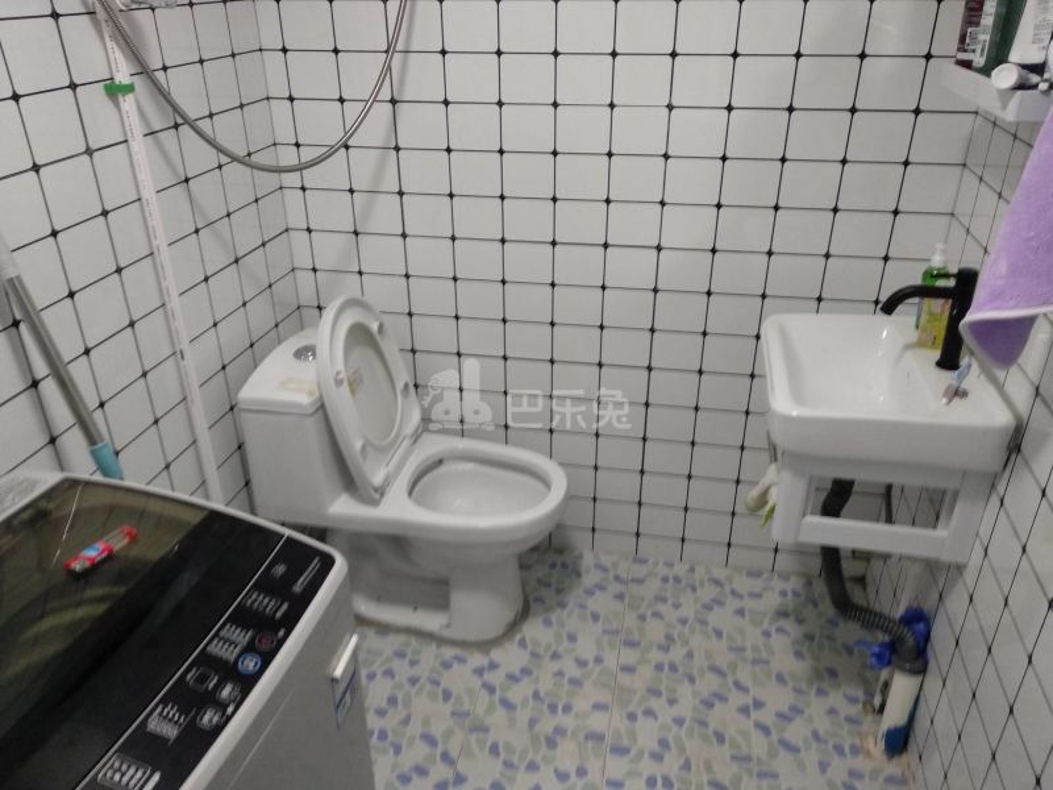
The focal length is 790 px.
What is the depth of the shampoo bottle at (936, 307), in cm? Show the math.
Edges: (940, 243), (928, 349)
Actual size ≈ 19.7 cm
Size in the image = √((940 − 928)² + (349 − 243)²) = 107 px
Depth = focal length × actual size / size in the image = 790 × 19.7 / 107 = 145.4 cm
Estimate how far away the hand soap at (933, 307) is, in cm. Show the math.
Edges: (941, 244), (929, 349)
Actual size ≈ 19.6 cm
Size in the image = √((941 − 929)² + (349 − 244)²) = 106 px
Depth = focal length × actual size / size in the image = 790 × 19.6 / 106 = 146.1 cm
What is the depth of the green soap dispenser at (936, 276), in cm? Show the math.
Edges: (941, 244), (930, 350)
Actual size ≈ 19.7 cm
Size in the image = √((941 − 930)² + (350 − 244)²) = 107 px
Depth = focal length × actual size / size in the image = 790 × 19.7 / 107 = 145.4 cm
